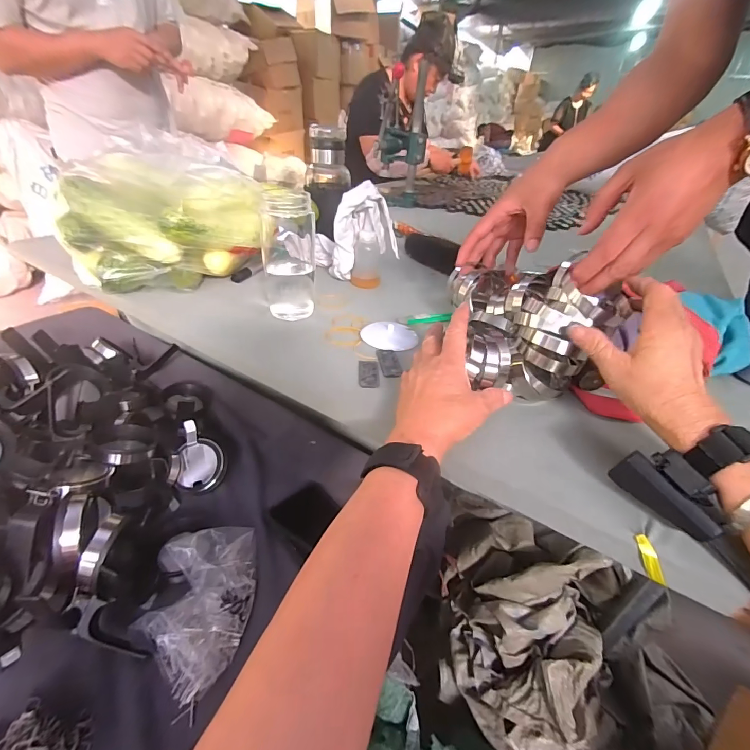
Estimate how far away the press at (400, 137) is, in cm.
114.8
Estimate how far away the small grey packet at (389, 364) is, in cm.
45.5
